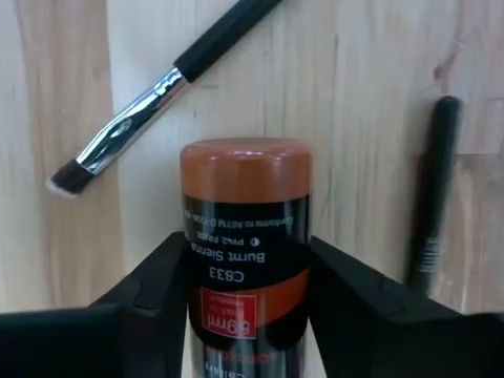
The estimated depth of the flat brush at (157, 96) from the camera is 9.2 centimeters.
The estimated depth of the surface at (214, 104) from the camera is 9.4 centimeters.
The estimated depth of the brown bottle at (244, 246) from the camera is 7.7 centimeters.
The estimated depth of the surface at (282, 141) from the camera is 8.7 centimeters.
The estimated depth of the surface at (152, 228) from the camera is 10.2 centimeters.
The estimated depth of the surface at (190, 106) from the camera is 9.4 centimeters.
